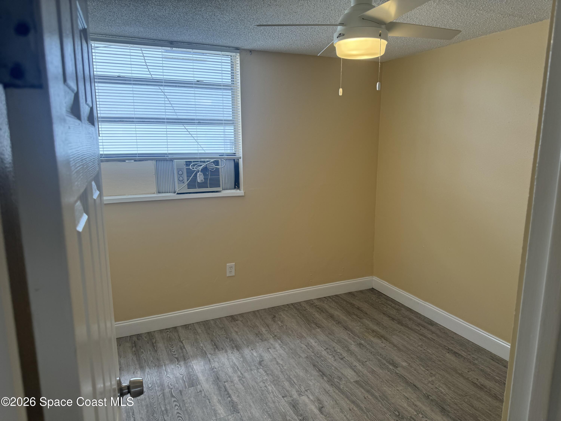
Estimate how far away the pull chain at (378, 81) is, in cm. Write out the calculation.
Opposite edges: (380, 31), (378, 90)
Real span ~ 30.3 cm
Apparent span = sqrt((380 - 378)**2 + (90 - 31)**2) = 59 px
Focal length ~ 390 px
Depth = focal length * real span / apparent span = 390 * 30.3 / 59 = 200.3 cm
